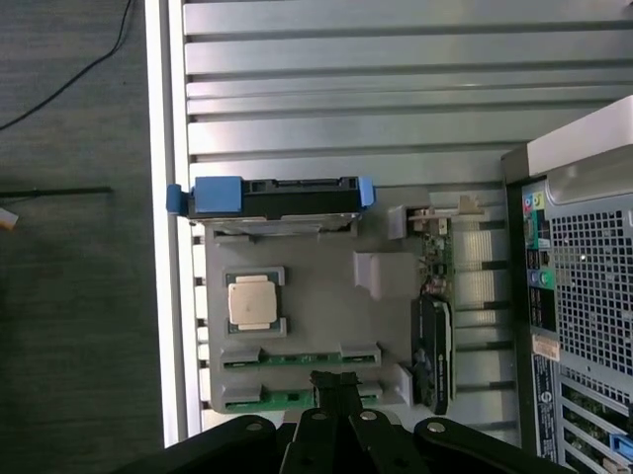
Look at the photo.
If the image is split into two equal columns numbered 0 and 1 from the right, which holds the case at pixel (584, 296), column 0 or column 1?
A) column 1
B) column 0
Answer: B
If this image were projected onto a thin screen and watched from behind the screen, would the expansion card at pixel (433, 335) appear to the left or right of the hard drive?
A) left
B) right
Answer: A
If the camera were centred on the hard drive and should pan to centre the expansion card at pixel (433, 335), which pan direction would be an error, left or right?
A) right
B) left
Answer: B
